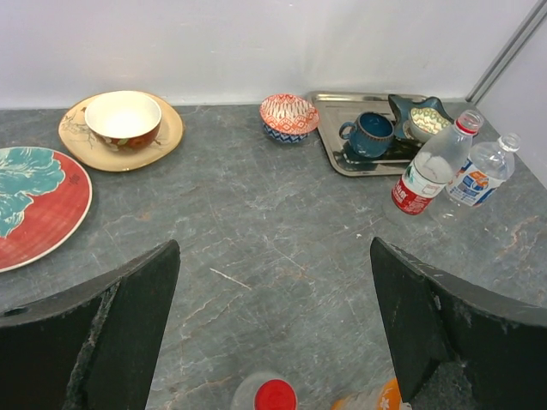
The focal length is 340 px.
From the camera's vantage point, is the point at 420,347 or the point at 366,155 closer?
the point at 420,347

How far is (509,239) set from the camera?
24.61 inches

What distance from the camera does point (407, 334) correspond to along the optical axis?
0.109 m

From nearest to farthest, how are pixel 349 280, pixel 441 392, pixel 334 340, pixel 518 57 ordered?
pixel 441 392 < pixel 334 340 < pixel 349 280 < pixel 518 57

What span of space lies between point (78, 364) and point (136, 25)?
636 millimetres

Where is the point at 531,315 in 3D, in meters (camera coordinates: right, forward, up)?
(0.055, 0.070, -0.024)

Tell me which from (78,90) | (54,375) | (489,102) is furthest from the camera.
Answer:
(489,102)

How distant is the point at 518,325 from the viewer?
61 millimetres

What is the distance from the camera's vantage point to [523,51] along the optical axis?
79.5 cm

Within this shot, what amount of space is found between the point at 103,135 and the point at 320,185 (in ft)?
1.216

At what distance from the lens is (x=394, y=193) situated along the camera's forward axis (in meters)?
0.568

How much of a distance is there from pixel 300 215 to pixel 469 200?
11.19 inches

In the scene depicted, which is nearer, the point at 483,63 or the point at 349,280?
the point at 349,280

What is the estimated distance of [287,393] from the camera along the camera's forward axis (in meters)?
0.258

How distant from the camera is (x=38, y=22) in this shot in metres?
0.534

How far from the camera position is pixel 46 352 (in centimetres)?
6.4

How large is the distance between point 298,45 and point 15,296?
0.635 metres

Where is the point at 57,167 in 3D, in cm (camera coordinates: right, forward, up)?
(-34.0, 52.8, 5.9)

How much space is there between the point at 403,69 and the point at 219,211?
22.76 inches

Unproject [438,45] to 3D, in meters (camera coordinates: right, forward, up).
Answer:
(0.382, 0.767, 0.370)

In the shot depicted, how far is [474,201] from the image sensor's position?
55.4 cm

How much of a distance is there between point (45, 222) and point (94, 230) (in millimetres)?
66

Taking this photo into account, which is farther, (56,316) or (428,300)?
(428,300)
